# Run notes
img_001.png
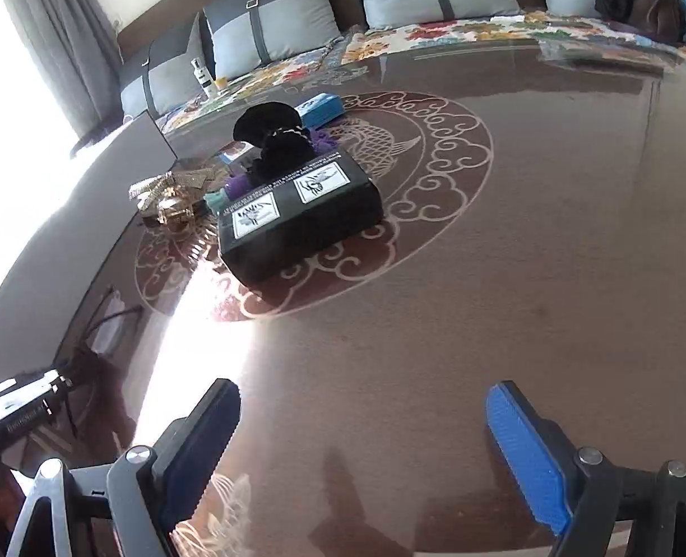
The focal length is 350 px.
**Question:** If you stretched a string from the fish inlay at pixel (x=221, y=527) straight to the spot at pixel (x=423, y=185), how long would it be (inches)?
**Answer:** The distance from the fish inlay at pixel (x=221, y=527) to the spot at pixel (x=423, y=185) is 9.5 in.

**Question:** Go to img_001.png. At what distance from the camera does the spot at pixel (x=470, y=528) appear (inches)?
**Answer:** The estimated depth of the spot at pixel (x=470, y=528) from the camera is 3.9 in.

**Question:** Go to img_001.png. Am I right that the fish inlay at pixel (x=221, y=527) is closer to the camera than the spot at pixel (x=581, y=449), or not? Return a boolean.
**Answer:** false

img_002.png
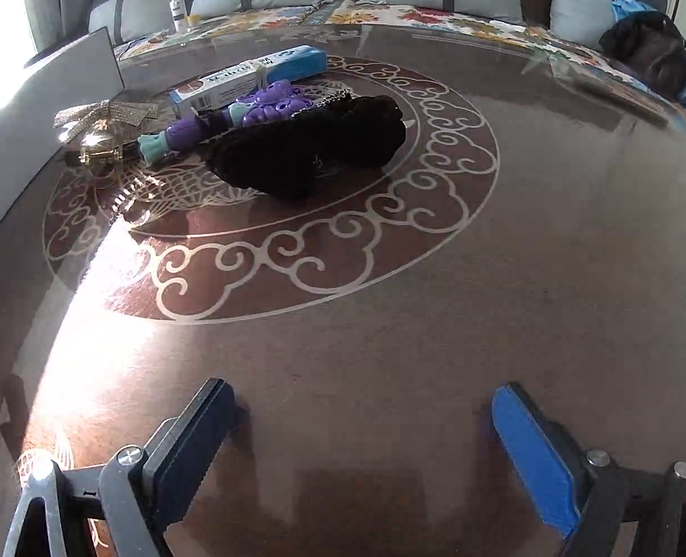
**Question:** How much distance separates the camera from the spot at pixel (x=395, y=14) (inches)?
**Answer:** Relative to the camera, the spot at pixel (x=395, y=14) sits at a depth of 30.0 in.

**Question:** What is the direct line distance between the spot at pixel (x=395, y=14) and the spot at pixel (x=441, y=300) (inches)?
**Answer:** Going straight from the spot at pixel (x=395, y=14) to the spot at pixel (x=441, y=300) covers 38.9 in.

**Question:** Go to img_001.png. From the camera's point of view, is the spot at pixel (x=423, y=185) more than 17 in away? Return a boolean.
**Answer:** false

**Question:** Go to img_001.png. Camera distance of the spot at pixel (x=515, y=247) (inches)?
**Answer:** The spot at pixel (x=515, y=247) has a depth from the camera of 6.8 in.

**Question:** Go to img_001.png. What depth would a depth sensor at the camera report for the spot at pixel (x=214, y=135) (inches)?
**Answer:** The z-distance from the camera to the spot at pixel (x=214, y=135) is 19.3 in.

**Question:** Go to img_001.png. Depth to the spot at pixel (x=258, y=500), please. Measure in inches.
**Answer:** Relative to the camera, the spot at pixel (x=258, y=500) sits at a depth of 5.2 in.

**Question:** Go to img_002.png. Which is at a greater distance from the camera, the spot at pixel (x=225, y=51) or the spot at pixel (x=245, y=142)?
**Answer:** Depth comparison of the spot at pixel (x=225, y=51) and the spot at pixel (x=245, y=142): the farther is the spot at pixel (x=225, y=51).

